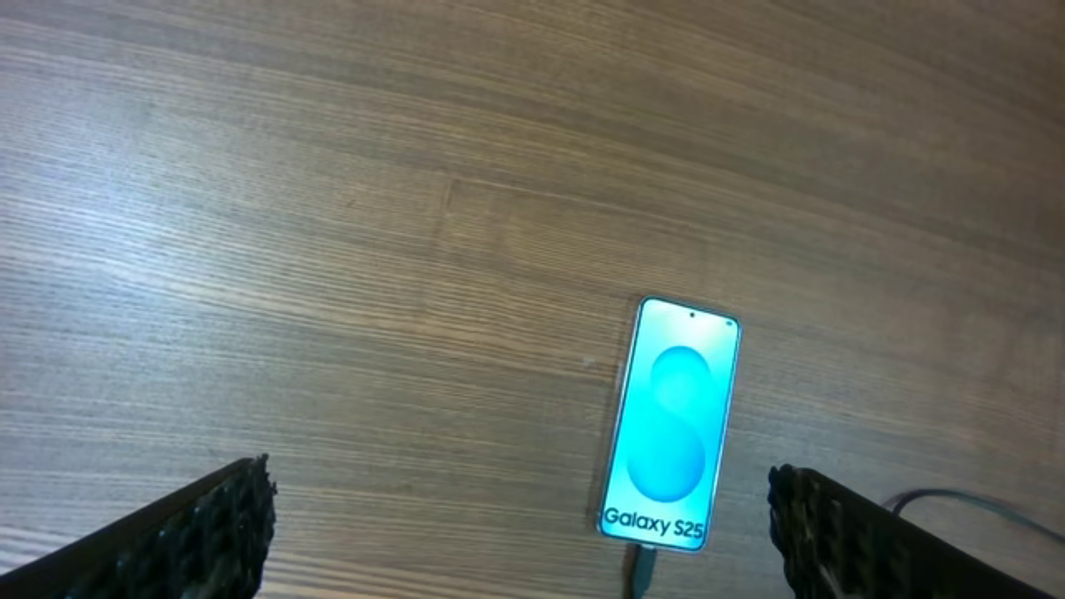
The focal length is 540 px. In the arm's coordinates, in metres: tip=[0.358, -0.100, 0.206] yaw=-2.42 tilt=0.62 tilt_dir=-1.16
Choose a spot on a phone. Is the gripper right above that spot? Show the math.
Phone: at (659, 490)
Where the gripper would land: (447, 408)
Offset right in the picture ≈ 0.127 m
Offset up in the picture ≈ -0.048 m
Picture right, in the arm's axes = (cos(yaw), sin(yaw)) = (cos(-2.42), sin(-2.42)) = (-0.751, -0.661)
Picture up, in the arm's axes = (-sin(yaw), cos(yaw)) = (0.661, -0.751)
Move = offset right · picture right + offset up · picture up = 0.127 · (-0.751, -0.661) + (-0.048) · (0.661, -0.751) = (-0.127, -0.048) m
Goal = tip + move = (0.358, -0.100) + (-0.127, -0.048) = (0.231, -0.148) m
Length of the move = √((-0.127)² + (-0.048)²) = 0.136 m
Lined up (within 0.02 m)? 0.136 ≥ 0.02, so no
